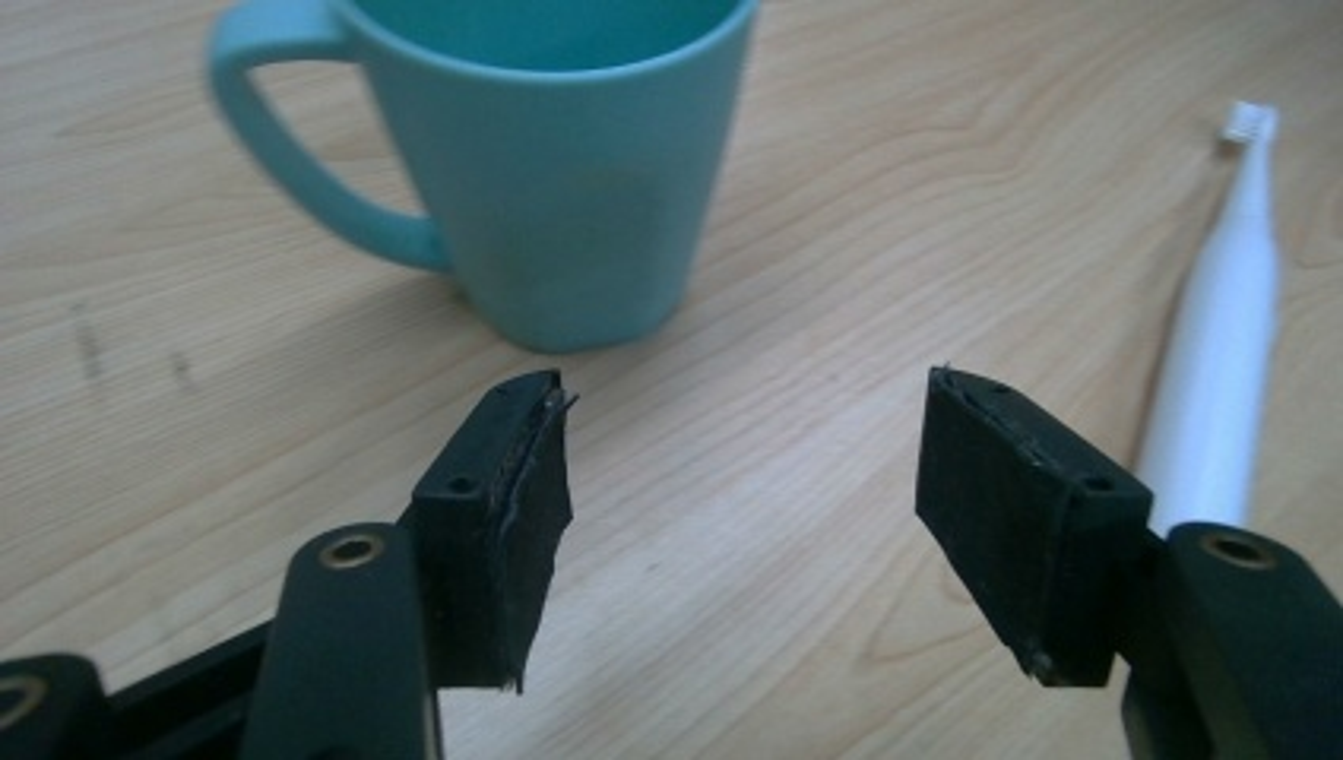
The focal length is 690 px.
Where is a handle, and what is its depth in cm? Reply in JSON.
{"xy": [273, 30], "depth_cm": 13.7}
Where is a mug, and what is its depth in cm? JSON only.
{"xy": [555, 102], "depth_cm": 12.2}
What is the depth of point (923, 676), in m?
0.168
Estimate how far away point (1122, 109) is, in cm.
28.8
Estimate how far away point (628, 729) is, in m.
0.158
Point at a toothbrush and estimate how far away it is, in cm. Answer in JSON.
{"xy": [1195, 463], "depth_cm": 18.6}
